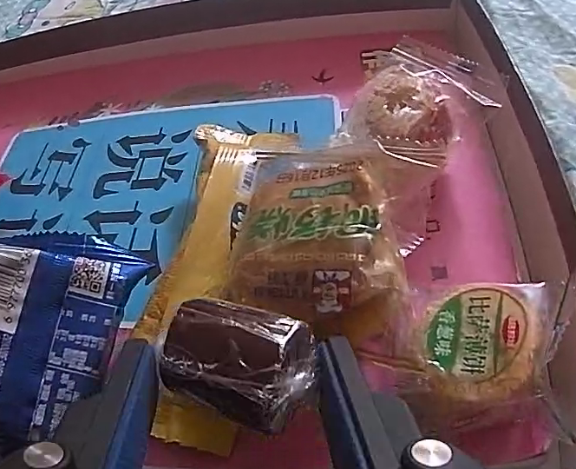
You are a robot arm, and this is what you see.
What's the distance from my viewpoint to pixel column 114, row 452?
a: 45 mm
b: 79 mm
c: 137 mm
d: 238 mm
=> b
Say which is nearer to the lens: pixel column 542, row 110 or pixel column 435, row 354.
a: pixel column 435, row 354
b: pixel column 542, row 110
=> a
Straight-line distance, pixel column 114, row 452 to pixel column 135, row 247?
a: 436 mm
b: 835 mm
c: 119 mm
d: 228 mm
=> c
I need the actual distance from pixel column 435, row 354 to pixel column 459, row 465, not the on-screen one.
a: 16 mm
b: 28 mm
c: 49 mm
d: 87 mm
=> c
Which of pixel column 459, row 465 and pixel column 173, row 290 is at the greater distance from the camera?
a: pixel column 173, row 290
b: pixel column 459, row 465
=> a
